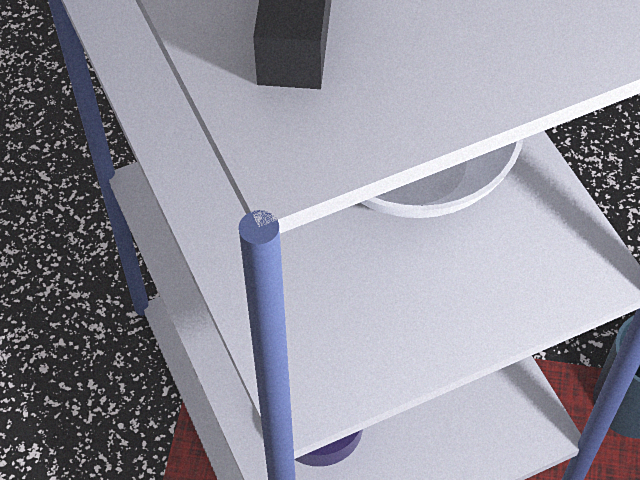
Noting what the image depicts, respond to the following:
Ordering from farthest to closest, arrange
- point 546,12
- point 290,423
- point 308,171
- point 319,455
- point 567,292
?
point 319,455, point 567,292, point 290,423, point 546,12, point 308,171

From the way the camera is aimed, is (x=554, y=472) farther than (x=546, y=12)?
Yes

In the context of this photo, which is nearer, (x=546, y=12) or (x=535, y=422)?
(x=546, y=12)

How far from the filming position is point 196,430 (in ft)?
3.32

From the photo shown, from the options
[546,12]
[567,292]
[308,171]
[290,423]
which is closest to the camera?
[308,171]

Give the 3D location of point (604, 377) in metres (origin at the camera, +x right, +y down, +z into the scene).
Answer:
(0.234, 0.113, 0.990)

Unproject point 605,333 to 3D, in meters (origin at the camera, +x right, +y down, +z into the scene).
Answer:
(0.254, 0.083, 1.068)

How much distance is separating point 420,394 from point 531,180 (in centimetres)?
14.3

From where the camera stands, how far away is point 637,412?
3.189ft

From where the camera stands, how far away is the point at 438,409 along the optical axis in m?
0.80

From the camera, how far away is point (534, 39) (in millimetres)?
443

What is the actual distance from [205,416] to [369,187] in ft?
2.09

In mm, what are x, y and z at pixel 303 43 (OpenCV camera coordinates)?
(-6, -67, 412)

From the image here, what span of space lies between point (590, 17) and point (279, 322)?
6.40 inches

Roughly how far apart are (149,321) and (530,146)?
1.626 ft

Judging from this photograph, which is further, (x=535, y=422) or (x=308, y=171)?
(x=535, y=422)

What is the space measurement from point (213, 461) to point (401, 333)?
432 mm

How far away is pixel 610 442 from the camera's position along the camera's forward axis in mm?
1010

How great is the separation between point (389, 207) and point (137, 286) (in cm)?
48.0

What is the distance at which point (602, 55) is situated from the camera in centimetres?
43.9

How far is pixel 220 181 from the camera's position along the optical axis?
2.150 ft

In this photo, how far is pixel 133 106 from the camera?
2.243ft

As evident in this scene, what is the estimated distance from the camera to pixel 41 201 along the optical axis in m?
1.15
